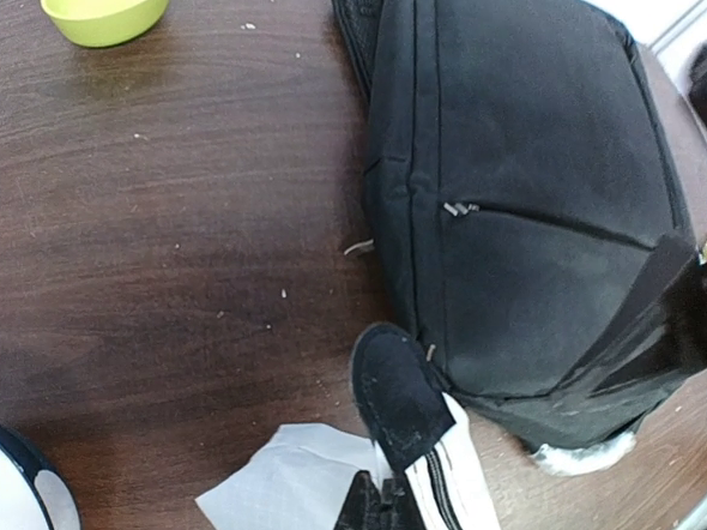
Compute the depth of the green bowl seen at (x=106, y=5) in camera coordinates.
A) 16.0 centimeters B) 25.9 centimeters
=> B
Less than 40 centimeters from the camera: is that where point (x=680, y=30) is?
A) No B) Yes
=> A
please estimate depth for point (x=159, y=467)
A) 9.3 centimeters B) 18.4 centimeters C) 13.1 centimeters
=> B
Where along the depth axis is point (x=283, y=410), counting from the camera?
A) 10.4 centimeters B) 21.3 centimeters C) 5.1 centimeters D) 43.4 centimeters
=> B
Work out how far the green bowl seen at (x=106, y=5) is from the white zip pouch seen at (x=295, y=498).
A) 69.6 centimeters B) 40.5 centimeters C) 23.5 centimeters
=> B
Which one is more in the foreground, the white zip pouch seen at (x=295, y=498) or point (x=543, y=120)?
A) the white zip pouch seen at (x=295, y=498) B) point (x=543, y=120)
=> A
